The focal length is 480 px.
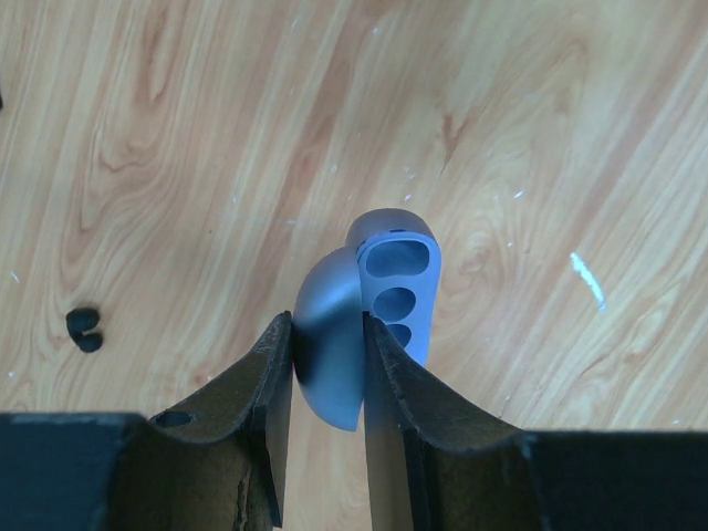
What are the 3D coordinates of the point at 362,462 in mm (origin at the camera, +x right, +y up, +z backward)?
(5, -114, -274)

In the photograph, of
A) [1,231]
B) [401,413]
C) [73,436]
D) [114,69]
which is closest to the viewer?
[73,436]

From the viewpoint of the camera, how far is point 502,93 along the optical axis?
0.762 feet

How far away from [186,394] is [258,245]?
102 mm

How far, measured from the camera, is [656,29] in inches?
8.66

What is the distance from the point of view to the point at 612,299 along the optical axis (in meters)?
0.242

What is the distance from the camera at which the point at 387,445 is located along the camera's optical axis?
90mm

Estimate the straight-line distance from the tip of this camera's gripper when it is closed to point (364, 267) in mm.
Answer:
24

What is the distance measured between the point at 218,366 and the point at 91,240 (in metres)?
0.104

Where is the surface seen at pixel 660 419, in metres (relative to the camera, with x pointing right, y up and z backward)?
(0.157, -0.079, -0.249)

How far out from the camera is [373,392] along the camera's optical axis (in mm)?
115

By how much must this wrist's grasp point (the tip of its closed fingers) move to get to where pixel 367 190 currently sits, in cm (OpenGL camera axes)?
(1.4, 5.7, -9.9)

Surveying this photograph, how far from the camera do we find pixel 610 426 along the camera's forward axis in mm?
253

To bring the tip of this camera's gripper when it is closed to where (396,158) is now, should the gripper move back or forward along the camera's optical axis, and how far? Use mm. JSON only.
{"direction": "forward", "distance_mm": 94}

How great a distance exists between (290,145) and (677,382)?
0.231 metres

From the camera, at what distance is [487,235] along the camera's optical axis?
0.244m

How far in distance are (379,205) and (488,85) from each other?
0.252 ft

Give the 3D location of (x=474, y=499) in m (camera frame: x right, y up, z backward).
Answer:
(0.012, -0.024, -0.049)

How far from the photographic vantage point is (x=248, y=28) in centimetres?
24.1

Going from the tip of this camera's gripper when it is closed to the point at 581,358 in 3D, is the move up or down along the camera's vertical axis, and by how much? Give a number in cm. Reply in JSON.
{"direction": "down", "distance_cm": 2.9}

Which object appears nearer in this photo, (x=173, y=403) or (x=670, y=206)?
(x=670, y=206)

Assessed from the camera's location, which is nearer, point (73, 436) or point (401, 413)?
point (73, 436)

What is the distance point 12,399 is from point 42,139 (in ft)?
0.548

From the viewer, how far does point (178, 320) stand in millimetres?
273

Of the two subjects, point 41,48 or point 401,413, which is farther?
point 41,48

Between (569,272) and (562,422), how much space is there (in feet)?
0.264

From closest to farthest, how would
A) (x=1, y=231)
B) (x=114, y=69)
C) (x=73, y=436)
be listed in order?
(x=73, y=436) < (x=114, y=69) < (x=1, y=231)
